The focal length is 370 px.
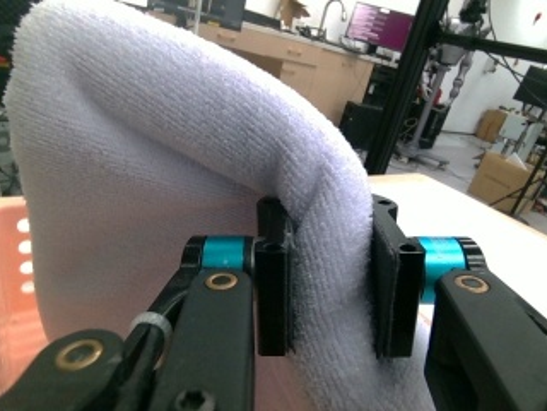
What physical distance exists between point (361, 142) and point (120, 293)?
3206mm

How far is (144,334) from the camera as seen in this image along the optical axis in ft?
0.203

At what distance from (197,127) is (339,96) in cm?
343.4

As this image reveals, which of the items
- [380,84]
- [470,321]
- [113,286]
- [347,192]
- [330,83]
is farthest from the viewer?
[380,84]

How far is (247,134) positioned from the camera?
0.289ft

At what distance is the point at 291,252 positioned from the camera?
0.263 feet

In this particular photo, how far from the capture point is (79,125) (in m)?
0.094

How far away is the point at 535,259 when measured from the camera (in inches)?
22.24

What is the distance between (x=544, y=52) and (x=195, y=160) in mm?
1413

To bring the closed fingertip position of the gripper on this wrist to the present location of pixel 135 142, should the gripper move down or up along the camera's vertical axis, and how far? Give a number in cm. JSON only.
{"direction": "up", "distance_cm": 2.2}

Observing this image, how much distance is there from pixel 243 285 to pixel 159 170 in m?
0.045

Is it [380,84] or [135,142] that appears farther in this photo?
[380,84]

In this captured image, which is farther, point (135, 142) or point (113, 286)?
point (113, 286)

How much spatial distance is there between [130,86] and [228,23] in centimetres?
202.7

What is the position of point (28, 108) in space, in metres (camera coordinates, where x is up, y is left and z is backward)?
(0.024, 0.060, -0.093)

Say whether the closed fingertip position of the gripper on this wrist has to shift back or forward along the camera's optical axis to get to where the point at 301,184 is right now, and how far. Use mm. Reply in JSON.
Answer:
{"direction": "back", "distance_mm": 25}

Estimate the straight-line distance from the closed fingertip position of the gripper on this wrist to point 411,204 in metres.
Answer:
0.590

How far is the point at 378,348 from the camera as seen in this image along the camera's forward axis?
0.276 feet

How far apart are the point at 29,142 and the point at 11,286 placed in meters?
0.196

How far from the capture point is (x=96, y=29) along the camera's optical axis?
0.287 ft

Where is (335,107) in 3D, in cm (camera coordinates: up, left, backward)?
(89.8, -57.2, -336.1)

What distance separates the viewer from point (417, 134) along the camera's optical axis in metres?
3.731

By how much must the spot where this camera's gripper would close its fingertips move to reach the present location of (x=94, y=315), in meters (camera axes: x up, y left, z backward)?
(-0.036, 0.083, -0.033)

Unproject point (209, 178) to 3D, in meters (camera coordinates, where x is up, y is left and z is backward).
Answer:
(0.007, 0.017, -0.100)

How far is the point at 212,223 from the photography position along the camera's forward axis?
111mm

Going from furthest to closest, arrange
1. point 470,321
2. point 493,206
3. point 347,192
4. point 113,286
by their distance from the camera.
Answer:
point 493,206, point 113,286, point 347,192, point 470,321

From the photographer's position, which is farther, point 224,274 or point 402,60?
point 402,60
